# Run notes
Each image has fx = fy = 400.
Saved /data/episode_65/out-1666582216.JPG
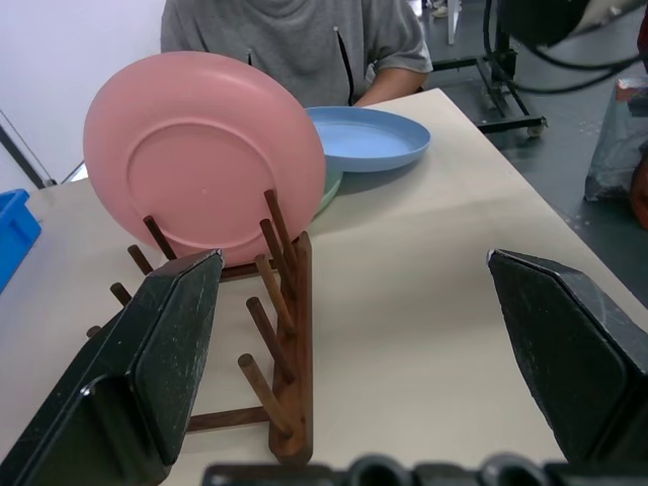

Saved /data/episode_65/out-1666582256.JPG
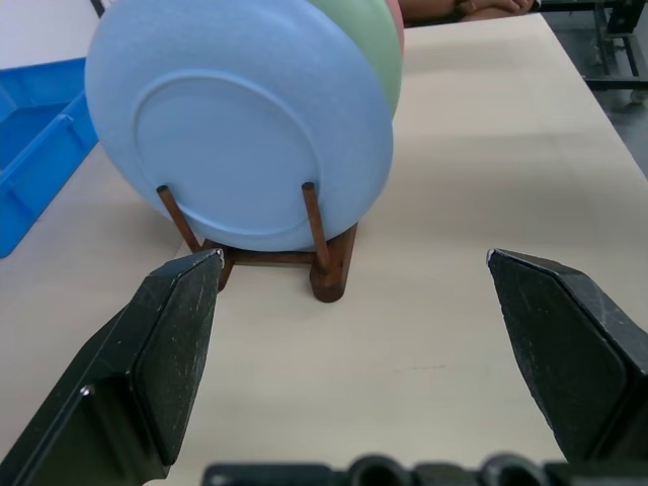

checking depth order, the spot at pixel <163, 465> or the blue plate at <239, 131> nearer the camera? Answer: spot at pixel <163, 465>
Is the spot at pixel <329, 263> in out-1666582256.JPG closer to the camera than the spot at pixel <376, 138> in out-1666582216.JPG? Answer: yep
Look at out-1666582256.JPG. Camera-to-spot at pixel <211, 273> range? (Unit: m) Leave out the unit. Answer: 0.094
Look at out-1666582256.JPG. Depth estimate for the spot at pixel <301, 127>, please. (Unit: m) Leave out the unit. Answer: 0.198
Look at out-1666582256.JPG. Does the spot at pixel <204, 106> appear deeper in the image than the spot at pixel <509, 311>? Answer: yep
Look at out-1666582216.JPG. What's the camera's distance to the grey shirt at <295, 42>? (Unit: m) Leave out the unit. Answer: 0.772
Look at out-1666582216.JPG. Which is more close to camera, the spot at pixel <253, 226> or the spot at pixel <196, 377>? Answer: spot at pixel <196, 377>
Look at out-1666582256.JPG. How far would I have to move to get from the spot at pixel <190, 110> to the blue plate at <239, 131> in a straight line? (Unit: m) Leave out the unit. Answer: 0.026
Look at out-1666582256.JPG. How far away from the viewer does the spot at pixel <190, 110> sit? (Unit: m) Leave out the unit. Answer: 0.203
